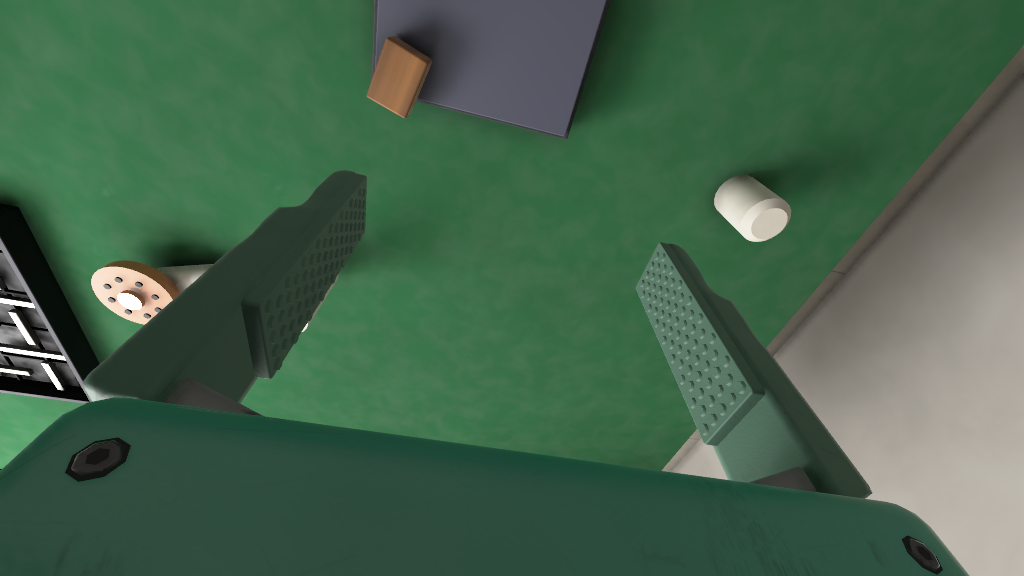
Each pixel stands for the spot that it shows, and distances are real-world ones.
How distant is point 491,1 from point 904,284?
69.11 inches

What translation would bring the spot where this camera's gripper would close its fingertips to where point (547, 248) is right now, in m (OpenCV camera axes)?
(0.061, -0.050, 0.547)

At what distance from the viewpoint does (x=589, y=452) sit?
1.057 metres

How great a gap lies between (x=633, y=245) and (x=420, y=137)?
0.390 metres

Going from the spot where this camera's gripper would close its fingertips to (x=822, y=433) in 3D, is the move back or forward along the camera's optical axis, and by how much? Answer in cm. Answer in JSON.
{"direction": "back", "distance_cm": 6.2}

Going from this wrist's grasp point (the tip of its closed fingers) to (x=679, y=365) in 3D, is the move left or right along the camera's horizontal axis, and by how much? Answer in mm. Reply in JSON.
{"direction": "right", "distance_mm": 49}

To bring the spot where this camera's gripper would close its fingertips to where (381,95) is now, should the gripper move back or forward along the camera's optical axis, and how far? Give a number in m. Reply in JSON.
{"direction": "forward", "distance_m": 0.319}

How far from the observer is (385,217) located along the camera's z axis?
0.656 m

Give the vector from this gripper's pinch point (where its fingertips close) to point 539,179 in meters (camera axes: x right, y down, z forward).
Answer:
(0.042, -0.151, 0.474)

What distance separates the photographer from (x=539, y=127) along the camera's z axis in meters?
0.518

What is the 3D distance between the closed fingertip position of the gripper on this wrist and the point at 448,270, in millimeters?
584

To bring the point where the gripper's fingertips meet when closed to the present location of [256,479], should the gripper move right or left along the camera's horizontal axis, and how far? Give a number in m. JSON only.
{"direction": "left", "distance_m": 0.026}

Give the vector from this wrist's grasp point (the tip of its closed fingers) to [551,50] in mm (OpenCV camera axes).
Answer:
(46, -262, 324)

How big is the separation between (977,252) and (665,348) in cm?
178.9

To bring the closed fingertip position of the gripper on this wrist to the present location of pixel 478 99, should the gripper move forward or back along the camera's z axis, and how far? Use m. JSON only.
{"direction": "forward", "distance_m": 0.353}

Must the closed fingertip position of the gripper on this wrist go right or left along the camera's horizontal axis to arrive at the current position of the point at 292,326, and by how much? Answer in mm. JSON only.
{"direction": "left", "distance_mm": 51}

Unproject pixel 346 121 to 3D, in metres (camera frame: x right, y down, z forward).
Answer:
(-0.237, -0.238, 0.569)

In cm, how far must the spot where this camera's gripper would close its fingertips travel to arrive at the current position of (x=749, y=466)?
9.7

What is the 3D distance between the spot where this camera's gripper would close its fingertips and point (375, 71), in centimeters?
41.1

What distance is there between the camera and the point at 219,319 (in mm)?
69
